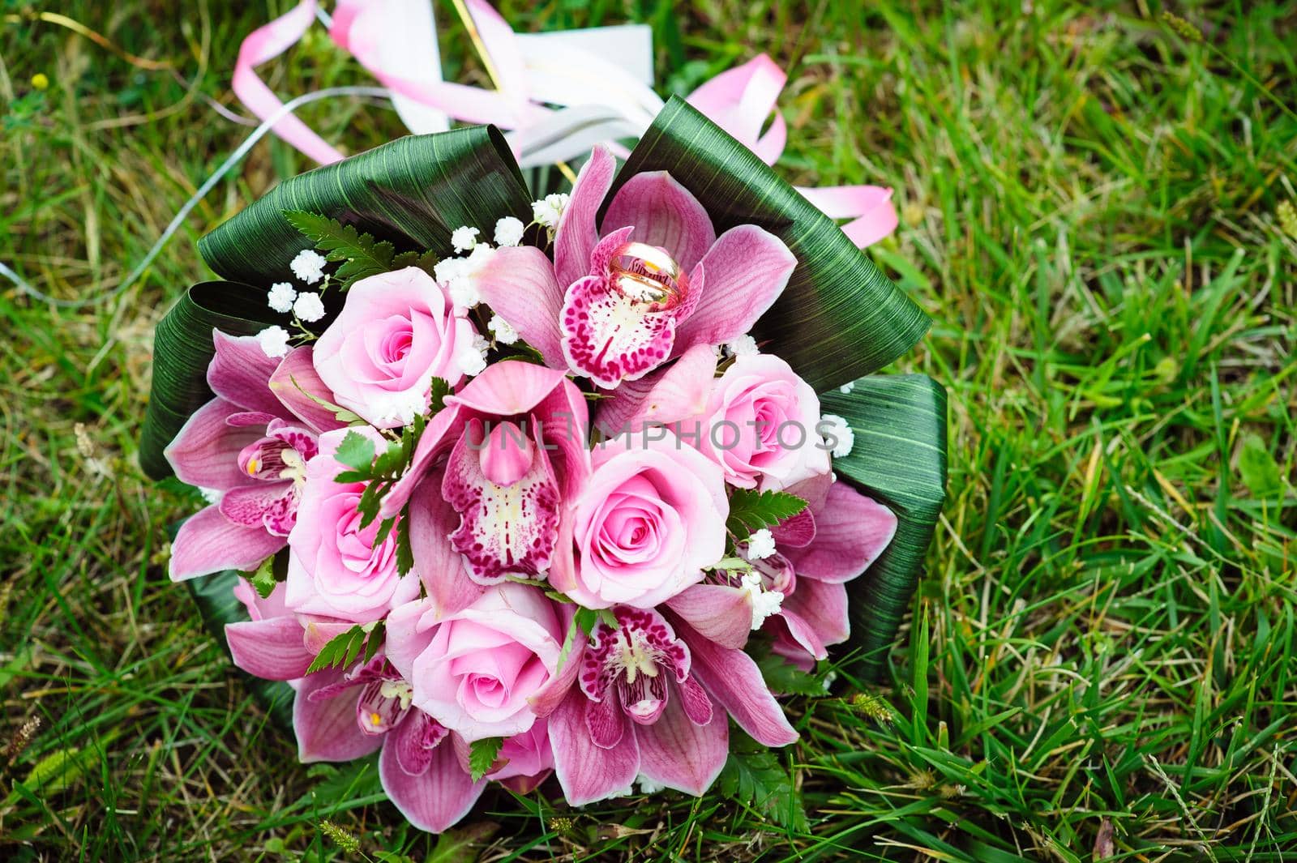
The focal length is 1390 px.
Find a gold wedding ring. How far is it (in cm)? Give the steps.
Location: (650, 274)
Opposite edges: (611, 257), (685, 289)
Size in the image = √((685 − 611)² + (289 − 257)²) = 81 px
Physical size ≈ 2.3 cm
Depth = focal length × physical size / size in the image = 1390 × 2.3 / 81 = 39.5 cm
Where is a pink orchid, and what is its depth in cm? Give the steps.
Location: (633, 279)
Opposite edges: (483, 296), (794, 258)
Size in the image = √((794 − 483)² + (296 − 258)²) = 313 px
Physical size ≈ 9.0 cm
Depth = focal length × physical size / size in the image = 1390 × 9.0 / 313 = 40.0 cm
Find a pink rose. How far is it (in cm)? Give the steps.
Location: (341, 547)
Opposite edges: (321, 436), (357, 622)
Size in the image = √((357 − 321)² + (622 − 436)²) = 189 px
Physical size ≈ 5.3 cm
Depth = focal length × physical size / size in the image = 1390 × 5.3 / 189 = 39.0 cm
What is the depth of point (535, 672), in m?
0.39
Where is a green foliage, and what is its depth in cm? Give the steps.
Location: (827, 272)
Opposite edges: (658, 114), (888, 361)
Size in the image = √((888 − 658)² + (361 − 114)²) = 338 px
Physical size ≈ 10.1 cm
Depth = focal length × physical size / size in the image = 1390 × 10.1 / 338 = 41.5 cm
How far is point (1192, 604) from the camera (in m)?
0.51
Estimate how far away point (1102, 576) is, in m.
0.51
